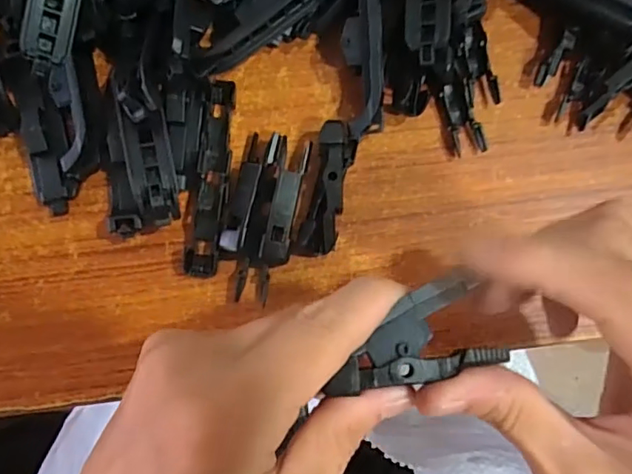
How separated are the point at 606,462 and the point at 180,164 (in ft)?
0.624

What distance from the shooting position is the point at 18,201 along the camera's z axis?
24.1cm

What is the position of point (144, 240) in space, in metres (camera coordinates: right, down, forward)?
(-0.076, 0.001, 0.240)

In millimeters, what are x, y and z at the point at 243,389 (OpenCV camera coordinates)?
(-17, 35, 123)

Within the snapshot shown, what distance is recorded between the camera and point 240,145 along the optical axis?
0.809ft

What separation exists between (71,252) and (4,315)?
39 mm

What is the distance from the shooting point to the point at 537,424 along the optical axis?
0.154m

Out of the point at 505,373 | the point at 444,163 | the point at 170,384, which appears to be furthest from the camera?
the point at 444,163

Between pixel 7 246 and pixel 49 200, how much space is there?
2.9 cm

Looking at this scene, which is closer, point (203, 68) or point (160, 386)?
point (160, 386)

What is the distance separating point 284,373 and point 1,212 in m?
0.178

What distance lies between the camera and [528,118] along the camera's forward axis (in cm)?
25.0

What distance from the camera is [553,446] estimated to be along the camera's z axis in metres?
0.153

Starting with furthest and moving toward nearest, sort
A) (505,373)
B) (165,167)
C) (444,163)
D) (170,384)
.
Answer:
(444,163)
(165,167)
(505,373)
(170,384)

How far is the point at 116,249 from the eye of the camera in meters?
0.240

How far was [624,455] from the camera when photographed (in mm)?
146

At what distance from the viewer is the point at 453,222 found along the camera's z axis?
0.243 m

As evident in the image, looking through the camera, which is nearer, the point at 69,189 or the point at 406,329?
the point at 406,329

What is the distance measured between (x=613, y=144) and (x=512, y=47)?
65 mm

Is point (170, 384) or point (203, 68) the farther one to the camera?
point (203, 68)

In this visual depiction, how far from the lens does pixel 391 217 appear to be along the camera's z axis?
0.244m

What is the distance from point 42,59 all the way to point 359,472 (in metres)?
0.368

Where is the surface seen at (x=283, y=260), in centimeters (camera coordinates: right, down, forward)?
(-1.4, 1.0, 23.3)
